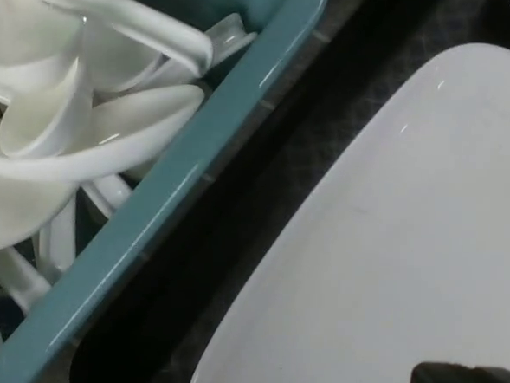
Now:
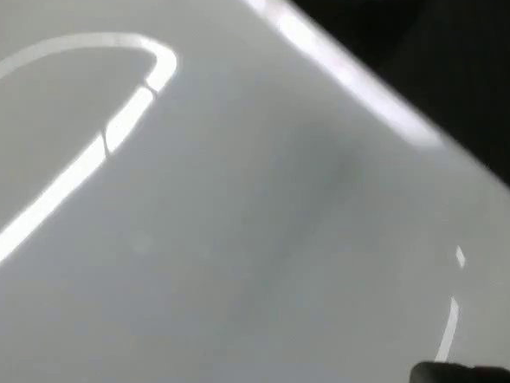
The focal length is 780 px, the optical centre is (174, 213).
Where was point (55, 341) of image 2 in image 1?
out of view
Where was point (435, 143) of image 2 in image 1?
out of view
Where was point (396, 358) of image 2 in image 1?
out of view
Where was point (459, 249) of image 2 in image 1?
out of view
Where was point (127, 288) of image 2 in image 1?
out of view
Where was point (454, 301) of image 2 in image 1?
out of view
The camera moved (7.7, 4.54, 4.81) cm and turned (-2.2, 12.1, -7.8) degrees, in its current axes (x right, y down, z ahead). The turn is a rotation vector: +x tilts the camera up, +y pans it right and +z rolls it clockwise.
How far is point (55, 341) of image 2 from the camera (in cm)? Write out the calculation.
Match in image 1: out of view, so can't triangulate
Depth by eye ≈ 26.7 cm
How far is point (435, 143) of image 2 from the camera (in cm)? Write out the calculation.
Match in image 1: out of view, so can't triangulate
Depth by eye ≈ 31.9 cm
